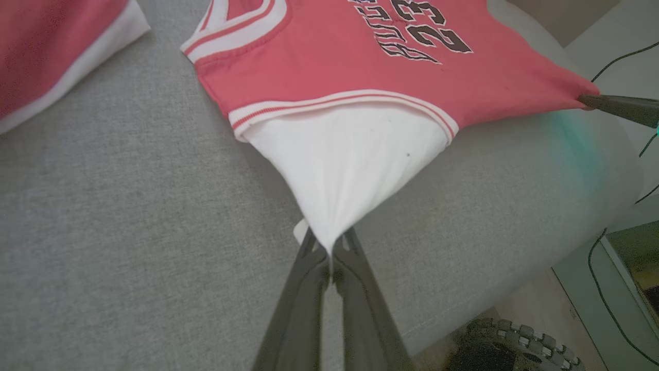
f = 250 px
<question>Estimate how far the point at 515,26 lies from the point at 566,62 in the physical scene.</question>
<answer>15.0 centimeters</answer>
<question>For this image, determine the depth of the point at 233,142.</question>
<answer>15.5 centimeters</answer>
<question>Can you see whether the point at 515,26 or the point at 454,175 is farther from the camera?</question>
<answer>The point at 515,26</answer>
<question>The point at 222,161 — depth?</question>
<answer>14.9 centimeters</answer>
<question>Tell me which of the point at 84,30 and the point at 566,62 sits nearer to the lens.</question>
<answer>The point at 84,30</answer>
<question>At what distance from the camera does the point at 548,232 appear?</question>
<answer>26.0 centimeters</answer>
<question>What's the straight distance from the point at 454,175 over to the point at 233,142?</question>
<answer>17.9 centimeters</answer>
